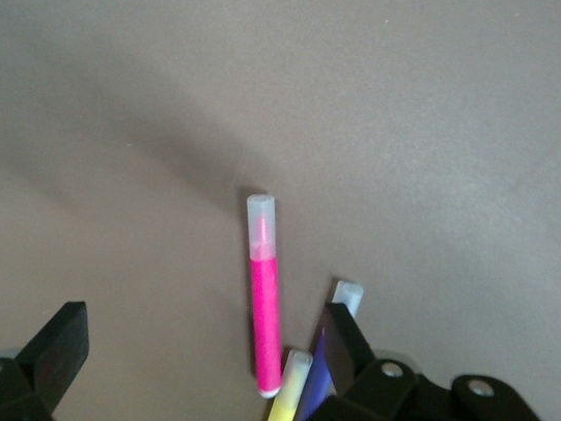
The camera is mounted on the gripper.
- the pink marker width (real) (millimeters): 16
